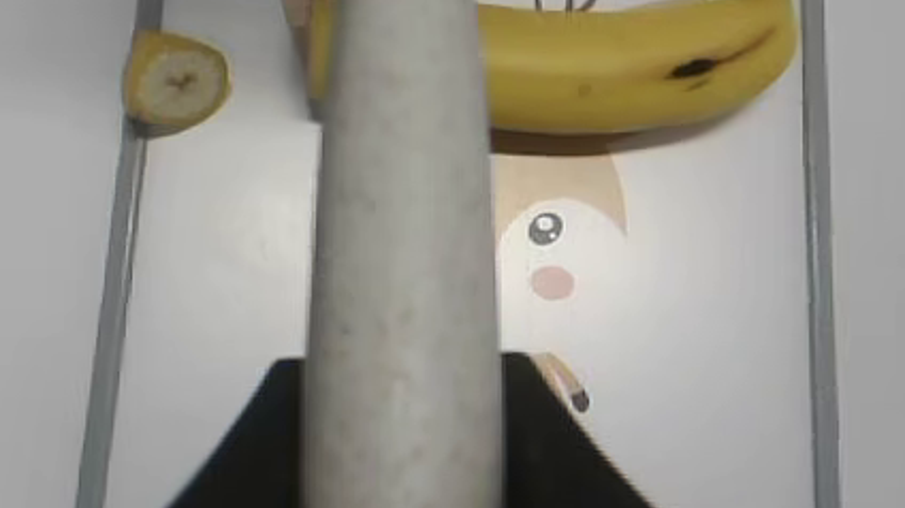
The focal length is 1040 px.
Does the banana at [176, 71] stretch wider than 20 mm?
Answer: Yes.
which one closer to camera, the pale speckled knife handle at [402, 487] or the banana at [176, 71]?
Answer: The pale speckled knife handle.
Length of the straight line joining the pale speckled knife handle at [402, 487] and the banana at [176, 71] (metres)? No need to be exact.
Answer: Approx. 0.24 m.
